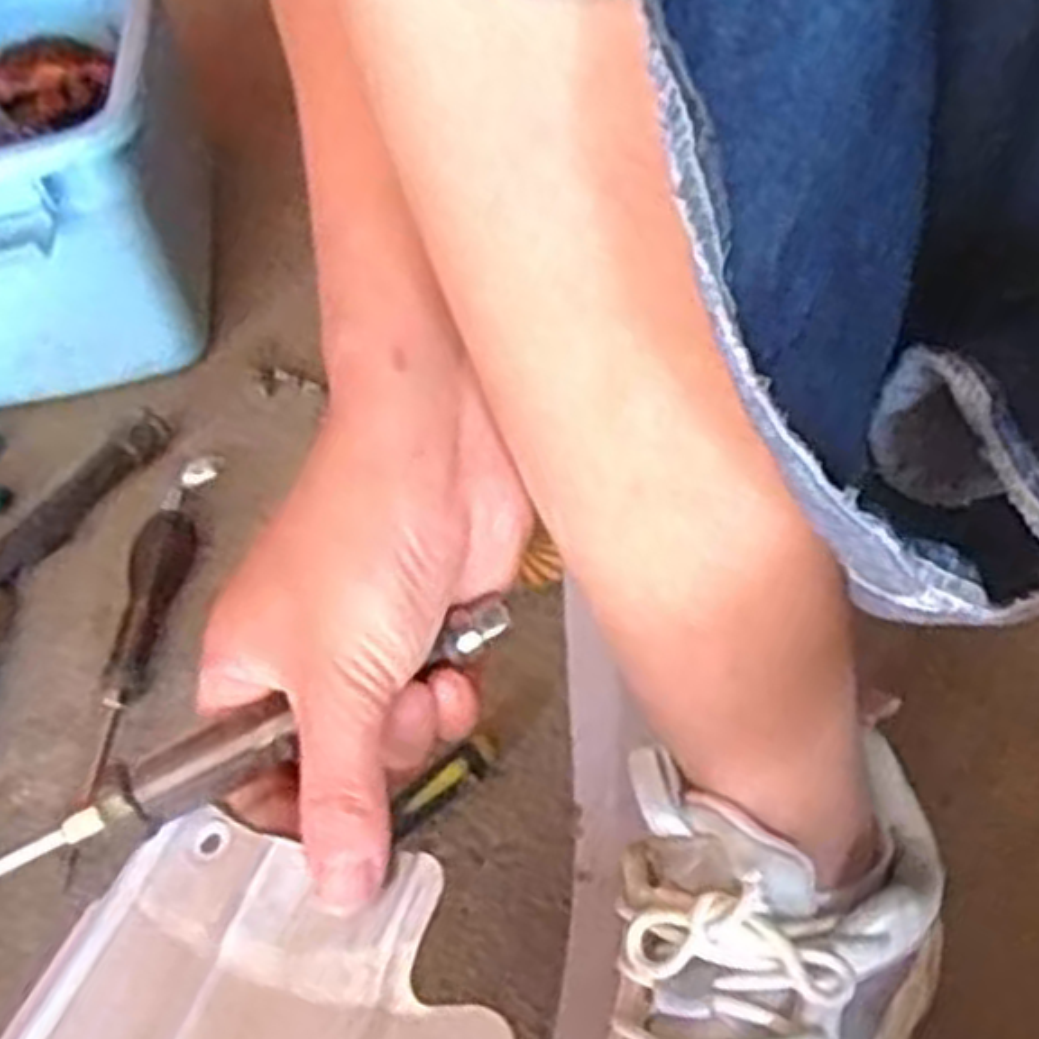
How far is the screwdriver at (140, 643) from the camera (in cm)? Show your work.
Edges: (212, 455), (84, 800)
Real span across the view ~ 17.3 cm
Apparent span = sqrt((212 - 84)**2 + (800 - 455)**2) = 368 px
Focal length ~ 1310 px
Distance from the camera = focal length * real span / apparent span = 1310 * 17.3 / 368 = 61.6 cm
